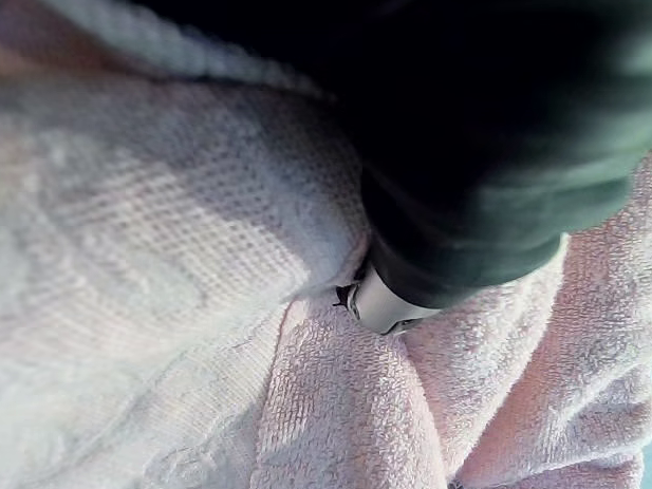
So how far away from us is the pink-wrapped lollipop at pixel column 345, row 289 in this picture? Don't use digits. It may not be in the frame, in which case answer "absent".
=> absent
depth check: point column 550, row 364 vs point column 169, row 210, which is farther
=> point column 550, row 364
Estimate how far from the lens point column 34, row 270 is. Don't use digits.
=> six centimetres
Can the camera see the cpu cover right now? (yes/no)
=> no
